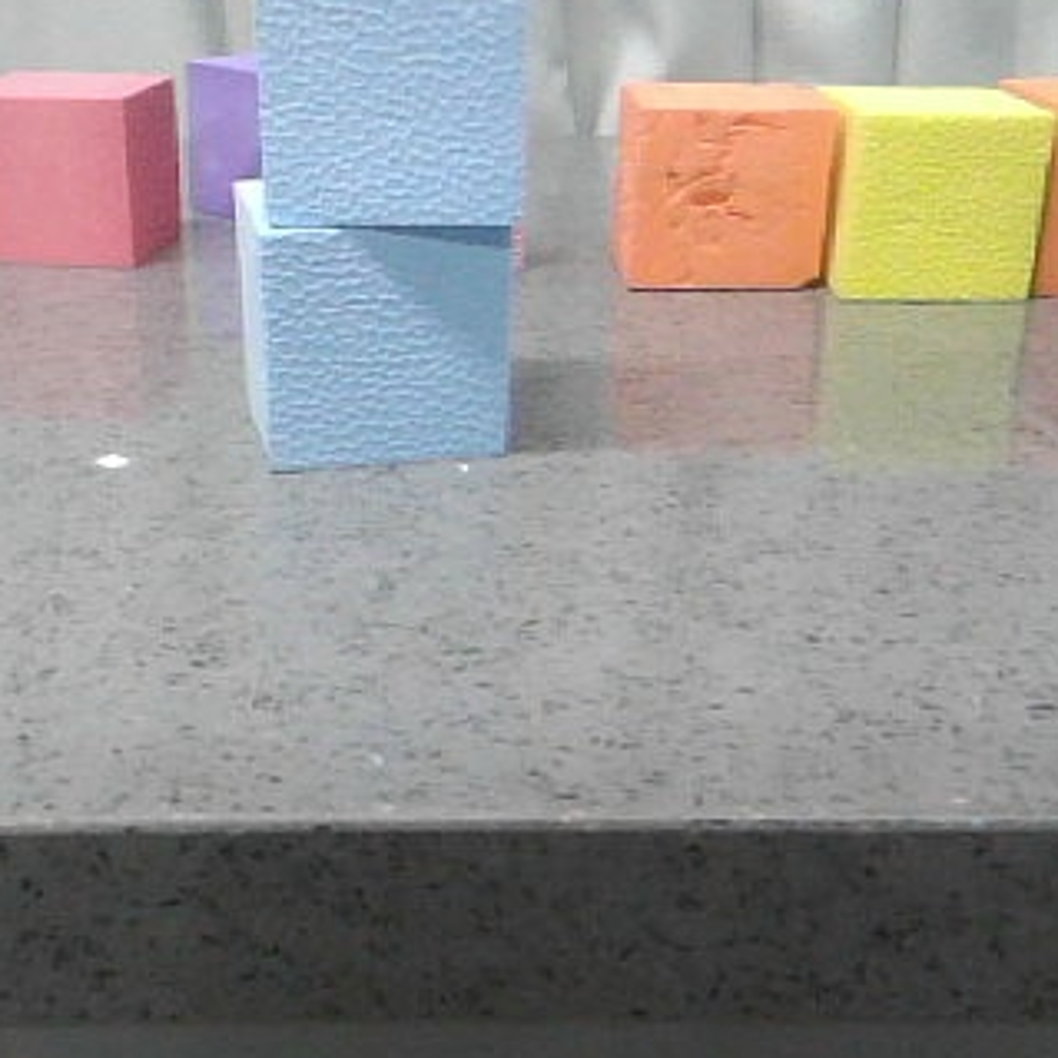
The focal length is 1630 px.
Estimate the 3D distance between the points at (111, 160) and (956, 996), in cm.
41.6
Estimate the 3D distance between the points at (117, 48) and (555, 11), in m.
0.223
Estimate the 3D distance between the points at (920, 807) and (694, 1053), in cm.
6.9
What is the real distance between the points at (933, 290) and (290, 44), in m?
0.262
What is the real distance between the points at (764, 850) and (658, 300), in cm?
32.1
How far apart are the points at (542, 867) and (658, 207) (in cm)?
33.1
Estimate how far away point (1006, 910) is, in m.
0.261
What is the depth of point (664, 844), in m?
0.256
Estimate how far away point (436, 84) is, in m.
0.358
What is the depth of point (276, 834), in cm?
25.6
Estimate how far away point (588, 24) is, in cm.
85.4
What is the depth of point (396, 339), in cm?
38.6
